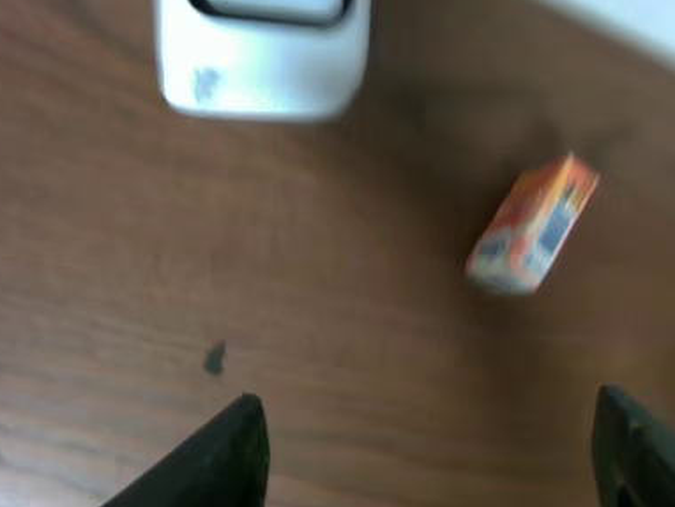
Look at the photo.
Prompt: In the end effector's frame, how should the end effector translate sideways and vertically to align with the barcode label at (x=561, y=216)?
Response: right: 7.4 centimetres, down: 5.1 centimetres

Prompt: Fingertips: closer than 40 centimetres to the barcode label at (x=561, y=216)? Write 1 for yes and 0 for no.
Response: 1

